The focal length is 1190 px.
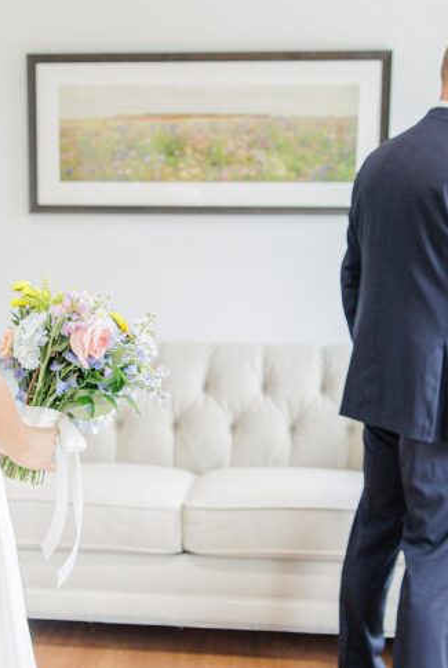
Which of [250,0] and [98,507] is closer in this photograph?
[98,507]

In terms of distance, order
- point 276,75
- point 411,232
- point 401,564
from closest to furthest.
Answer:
point 411,232 < point 401,564 < point 276,75

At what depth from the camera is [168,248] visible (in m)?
4.63

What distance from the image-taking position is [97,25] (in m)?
4.56

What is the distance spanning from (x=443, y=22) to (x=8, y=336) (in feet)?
9.34

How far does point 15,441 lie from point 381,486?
1394 millimetres

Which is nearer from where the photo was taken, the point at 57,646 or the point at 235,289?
the point at 57,646

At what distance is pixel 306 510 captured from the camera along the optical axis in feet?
12.0

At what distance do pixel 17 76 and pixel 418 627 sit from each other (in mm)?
2683

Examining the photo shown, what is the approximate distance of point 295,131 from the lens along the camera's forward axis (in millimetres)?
4517

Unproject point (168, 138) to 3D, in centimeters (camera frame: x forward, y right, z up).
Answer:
(454, -21, 73)

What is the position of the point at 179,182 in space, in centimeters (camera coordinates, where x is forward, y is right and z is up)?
(456, -17, 57)

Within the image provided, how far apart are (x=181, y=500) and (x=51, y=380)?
1.60m

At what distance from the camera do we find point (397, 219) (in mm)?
2943

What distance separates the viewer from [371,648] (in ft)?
10.7

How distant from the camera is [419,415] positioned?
9.55 ft

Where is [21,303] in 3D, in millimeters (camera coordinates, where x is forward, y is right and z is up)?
(2134, -364, 55)

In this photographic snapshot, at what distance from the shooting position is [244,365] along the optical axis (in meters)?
4.29

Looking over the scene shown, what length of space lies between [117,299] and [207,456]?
841 millimetres

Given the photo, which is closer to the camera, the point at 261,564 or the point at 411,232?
the point at 411,232

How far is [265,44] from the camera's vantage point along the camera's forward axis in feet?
14.9

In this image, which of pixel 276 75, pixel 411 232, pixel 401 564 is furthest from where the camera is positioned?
pixel 276 75

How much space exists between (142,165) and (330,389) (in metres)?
1.12
